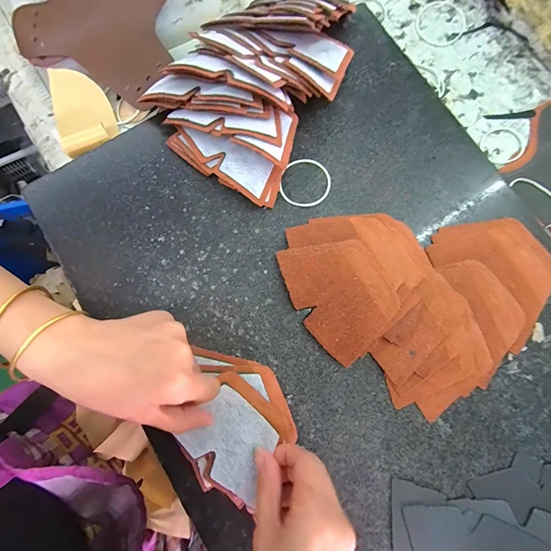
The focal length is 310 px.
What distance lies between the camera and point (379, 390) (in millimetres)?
265

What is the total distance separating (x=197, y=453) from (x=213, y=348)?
82 millimetres

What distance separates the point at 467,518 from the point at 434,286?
7.25 inches

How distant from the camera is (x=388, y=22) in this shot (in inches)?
13.51

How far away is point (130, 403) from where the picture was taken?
0.667ft

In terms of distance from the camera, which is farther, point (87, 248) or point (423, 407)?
point (87, 248)

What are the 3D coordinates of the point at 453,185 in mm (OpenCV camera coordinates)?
(167, -85, 290)

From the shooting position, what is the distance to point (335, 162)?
0.978 ft

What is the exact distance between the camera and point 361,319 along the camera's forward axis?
25.2cm

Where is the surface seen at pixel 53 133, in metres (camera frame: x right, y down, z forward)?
(-0.234, -0.150, 0.326)

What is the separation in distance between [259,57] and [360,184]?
14.3 cm

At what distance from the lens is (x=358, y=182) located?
0.966 ft

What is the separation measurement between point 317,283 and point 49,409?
0.33 m

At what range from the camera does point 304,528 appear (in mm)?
184

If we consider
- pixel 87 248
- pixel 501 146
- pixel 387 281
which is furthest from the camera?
pixel 501 146

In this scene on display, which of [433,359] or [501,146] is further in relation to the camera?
[501,146]

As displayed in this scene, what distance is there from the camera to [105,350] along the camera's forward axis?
0.20 meters

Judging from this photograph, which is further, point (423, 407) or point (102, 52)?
point (102, 52)

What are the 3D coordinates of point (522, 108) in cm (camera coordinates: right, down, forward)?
(25.9, -17.6, 32.6)

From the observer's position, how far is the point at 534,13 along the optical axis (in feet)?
1.06

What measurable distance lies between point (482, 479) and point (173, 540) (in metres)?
0.32

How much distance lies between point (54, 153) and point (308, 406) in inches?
14.37

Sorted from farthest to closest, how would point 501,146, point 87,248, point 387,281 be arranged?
point 501,146
point 87,248
point 387,281
